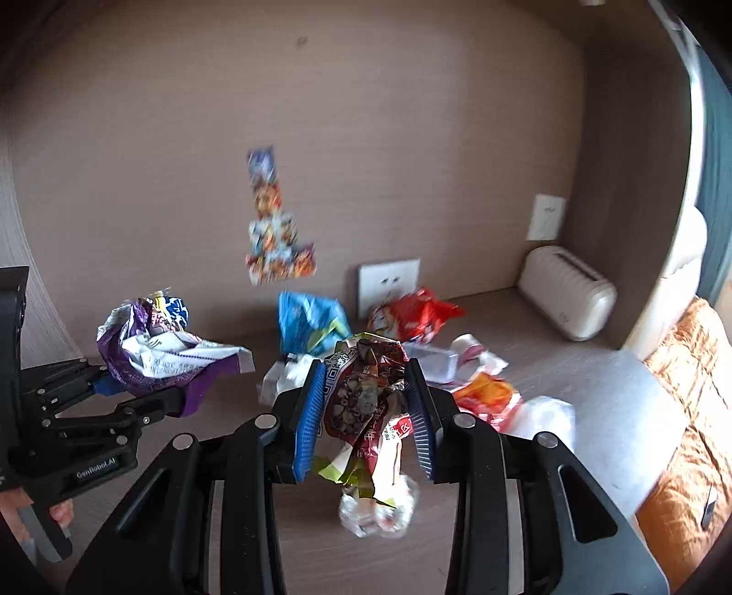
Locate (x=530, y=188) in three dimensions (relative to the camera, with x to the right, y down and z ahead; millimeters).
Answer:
(261, -177, 365)

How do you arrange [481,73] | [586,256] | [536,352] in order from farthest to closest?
[586,256] → [536,352] → [481,73]

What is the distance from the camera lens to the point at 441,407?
3.23 inches

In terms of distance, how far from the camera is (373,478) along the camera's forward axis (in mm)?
87

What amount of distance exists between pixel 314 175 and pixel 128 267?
264 millimetres

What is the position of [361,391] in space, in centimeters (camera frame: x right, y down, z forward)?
(-0.2, 3.5, 10.4)

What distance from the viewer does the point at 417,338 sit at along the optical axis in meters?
0.34

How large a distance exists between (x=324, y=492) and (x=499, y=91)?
50.0 cm

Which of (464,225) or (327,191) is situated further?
(464,225)

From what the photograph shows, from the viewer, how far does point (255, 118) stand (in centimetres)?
22.6

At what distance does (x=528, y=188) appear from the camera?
0.36 meters

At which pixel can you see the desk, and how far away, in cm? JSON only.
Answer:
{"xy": [595, 394], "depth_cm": 27.4}

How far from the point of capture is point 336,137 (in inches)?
10.37

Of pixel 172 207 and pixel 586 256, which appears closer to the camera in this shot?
pixel 172 207

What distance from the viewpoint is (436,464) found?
0.06 meters

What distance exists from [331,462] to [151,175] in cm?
32.2

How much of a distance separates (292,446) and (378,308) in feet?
1.06

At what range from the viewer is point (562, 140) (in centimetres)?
32.4
